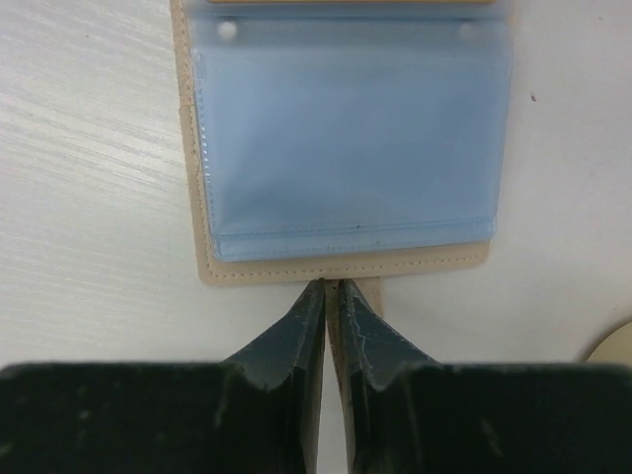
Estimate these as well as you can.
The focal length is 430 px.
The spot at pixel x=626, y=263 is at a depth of 17 cm.
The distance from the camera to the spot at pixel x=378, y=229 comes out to 14 cm.
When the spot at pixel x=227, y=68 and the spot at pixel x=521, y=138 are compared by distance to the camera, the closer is the spot at pixel x=227, y=68.
